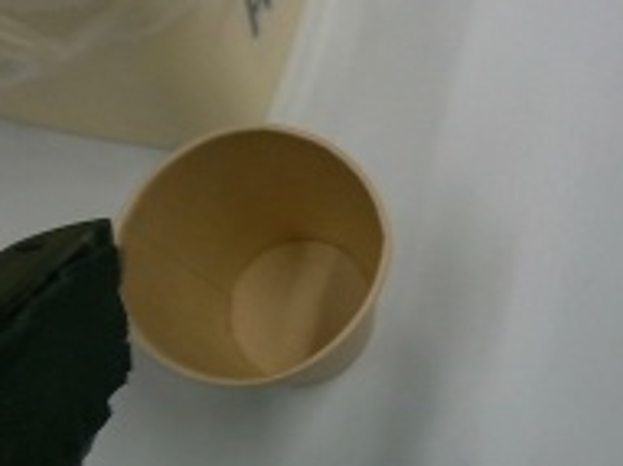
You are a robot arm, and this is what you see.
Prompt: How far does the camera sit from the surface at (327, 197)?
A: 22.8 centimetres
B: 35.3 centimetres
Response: A

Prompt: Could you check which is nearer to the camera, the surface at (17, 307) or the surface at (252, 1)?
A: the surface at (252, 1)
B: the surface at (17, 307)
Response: B

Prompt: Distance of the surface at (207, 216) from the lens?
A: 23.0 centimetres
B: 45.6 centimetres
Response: A

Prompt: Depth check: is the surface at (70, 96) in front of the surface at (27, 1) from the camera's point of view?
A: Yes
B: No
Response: B

